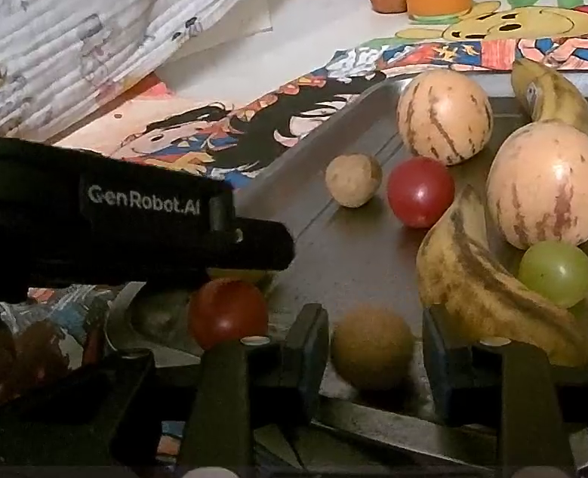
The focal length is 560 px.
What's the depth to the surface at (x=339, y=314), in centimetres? 22.0 cm
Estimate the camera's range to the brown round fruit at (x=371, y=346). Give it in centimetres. 14.6 cm
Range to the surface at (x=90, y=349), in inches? 8.8 in
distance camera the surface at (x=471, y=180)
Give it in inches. 11.1 in
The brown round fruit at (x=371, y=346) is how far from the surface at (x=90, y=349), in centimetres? 13.2 cm
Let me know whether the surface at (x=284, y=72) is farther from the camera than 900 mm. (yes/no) no
